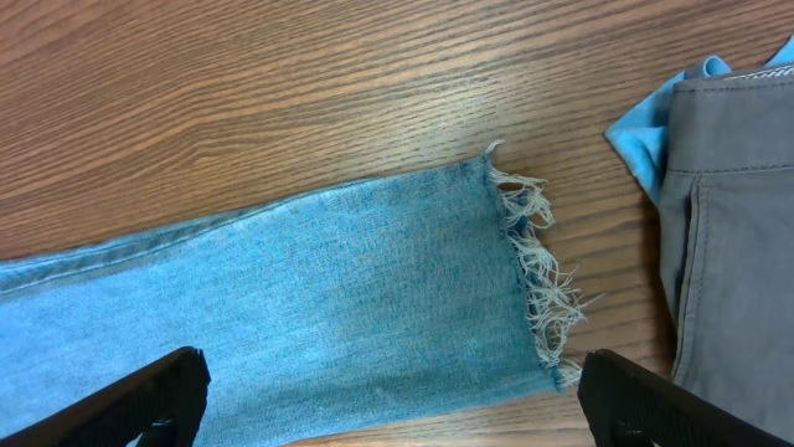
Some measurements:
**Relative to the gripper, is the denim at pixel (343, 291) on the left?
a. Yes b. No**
a

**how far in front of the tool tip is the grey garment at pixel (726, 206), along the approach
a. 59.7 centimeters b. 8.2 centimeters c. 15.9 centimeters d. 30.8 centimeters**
b

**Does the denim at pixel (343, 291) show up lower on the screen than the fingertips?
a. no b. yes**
a

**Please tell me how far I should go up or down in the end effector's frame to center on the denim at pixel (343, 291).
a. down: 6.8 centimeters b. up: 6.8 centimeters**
a

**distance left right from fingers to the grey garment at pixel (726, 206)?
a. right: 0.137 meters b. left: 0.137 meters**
a

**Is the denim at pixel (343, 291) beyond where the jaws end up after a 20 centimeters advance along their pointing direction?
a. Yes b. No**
b

